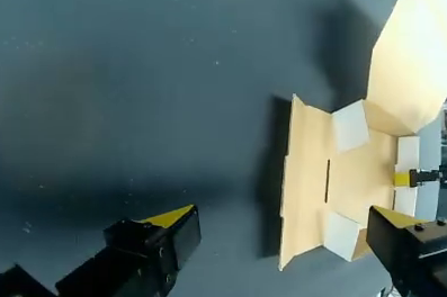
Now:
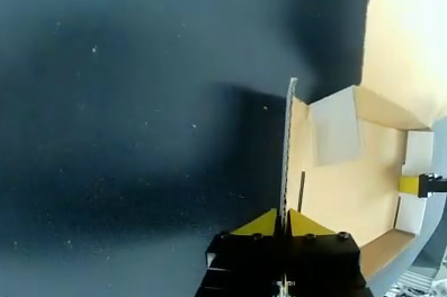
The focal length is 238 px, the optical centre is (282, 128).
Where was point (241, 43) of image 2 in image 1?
[294, 66]
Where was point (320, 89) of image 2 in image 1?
[338, 102]
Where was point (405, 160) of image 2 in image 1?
[397, 160]
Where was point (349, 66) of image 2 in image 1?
[359, 85]
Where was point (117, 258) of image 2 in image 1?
[214, 205]
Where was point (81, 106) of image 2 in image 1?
[205, 94]
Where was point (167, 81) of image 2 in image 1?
[257, 86]
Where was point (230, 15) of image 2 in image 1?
[288, 47]
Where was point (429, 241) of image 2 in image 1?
hidden
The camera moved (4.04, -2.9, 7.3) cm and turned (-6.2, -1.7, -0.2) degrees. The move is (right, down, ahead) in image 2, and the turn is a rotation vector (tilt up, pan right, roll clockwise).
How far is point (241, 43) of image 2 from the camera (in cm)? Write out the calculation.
Match in image 1: (294, 66)
Lens distortion: too large to triangulate
Depth by eye ~ 12.6 cm
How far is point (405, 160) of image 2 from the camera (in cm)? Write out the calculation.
Match in image 1: (397, 160)
Lens distortion: too large to triangulate
Depth by eye ~ 28.4 cm
